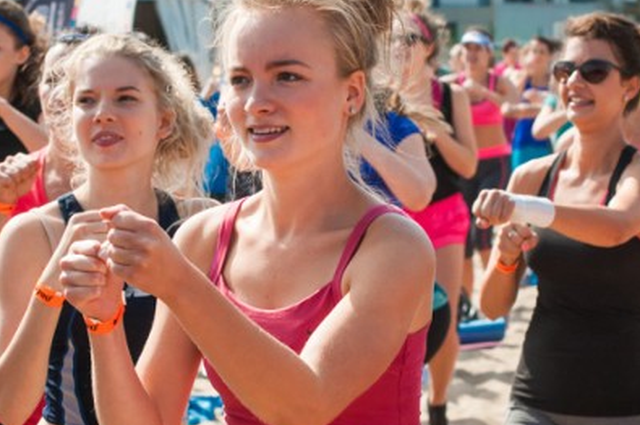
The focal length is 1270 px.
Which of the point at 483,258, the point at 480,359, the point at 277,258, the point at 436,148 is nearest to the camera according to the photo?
the point at 277,258

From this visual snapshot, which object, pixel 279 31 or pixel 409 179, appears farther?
pixel 409 179

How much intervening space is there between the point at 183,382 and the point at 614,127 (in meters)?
2.17

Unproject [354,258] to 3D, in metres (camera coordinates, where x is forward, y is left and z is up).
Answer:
(2.15, -0.06, -0.08)

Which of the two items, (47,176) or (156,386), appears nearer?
(156,386)

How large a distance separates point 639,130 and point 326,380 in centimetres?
294

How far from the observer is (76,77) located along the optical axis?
124 inches

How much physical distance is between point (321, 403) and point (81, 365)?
3.71 ft

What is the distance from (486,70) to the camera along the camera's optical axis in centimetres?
1099

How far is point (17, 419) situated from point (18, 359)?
181mm

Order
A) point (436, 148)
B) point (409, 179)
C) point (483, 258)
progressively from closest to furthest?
1. point (409, 179)
2. point (436, 148)
3. point (483, 258)

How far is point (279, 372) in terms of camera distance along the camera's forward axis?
188 cm

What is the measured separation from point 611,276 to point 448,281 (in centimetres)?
243

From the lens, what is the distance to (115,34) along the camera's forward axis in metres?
3.28

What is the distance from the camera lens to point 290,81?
2.17m

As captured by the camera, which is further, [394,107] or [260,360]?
[394,107]

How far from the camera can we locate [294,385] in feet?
6.22

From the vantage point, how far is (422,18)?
5.94 meters

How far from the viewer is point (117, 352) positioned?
81.9 inches

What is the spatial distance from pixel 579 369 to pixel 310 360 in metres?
1.92

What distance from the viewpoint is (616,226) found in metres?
3.66

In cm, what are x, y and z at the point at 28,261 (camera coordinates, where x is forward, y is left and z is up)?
(299, 69, -12)

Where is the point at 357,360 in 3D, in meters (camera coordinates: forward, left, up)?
(1.99, -0.06, -0.23)
